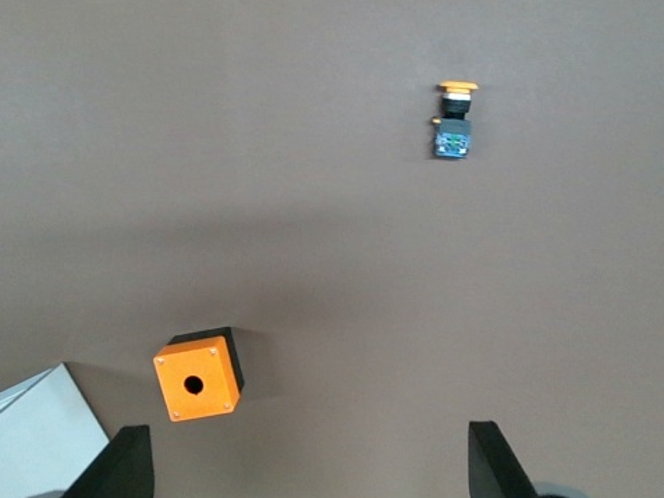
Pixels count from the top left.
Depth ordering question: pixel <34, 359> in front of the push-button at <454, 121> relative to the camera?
no
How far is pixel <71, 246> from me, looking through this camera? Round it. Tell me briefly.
About 25 in from the camera.
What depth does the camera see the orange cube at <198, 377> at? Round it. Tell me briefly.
It's 24 in away.
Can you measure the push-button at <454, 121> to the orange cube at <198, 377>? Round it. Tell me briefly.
Straight line: 15 in.
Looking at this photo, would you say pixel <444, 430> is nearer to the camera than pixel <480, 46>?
no
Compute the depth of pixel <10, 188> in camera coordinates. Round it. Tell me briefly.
That's 24 in.
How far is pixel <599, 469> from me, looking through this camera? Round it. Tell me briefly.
Looks like 26 in.
